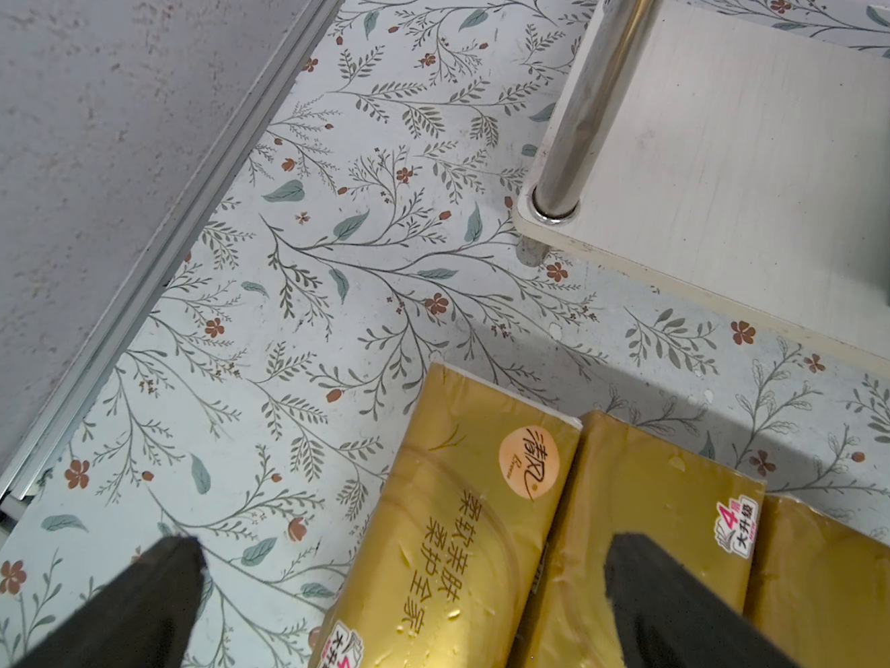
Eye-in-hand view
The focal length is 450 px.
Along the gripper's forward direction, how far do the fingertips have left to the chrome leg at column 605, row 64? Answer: 137 mm.
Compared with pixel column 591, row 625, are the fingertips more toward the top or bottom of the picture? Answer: Top.
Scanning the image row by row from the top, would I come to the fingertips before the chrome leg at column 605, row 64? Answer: No.
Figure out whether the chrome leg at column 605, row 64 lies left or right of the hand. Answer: Right.
